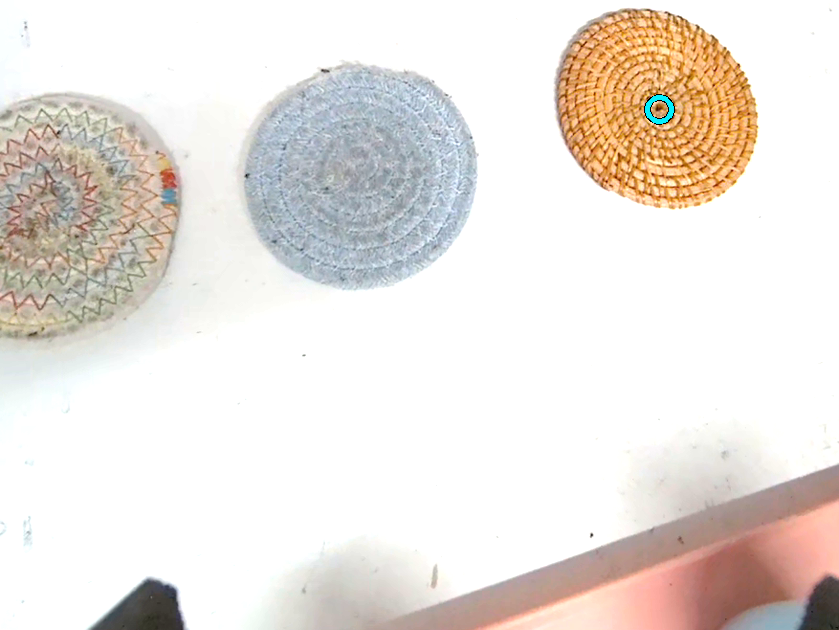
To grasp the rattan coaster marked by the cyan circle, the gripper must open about 11 cm.
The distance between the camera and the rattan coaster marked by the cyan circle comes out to 34 cm.
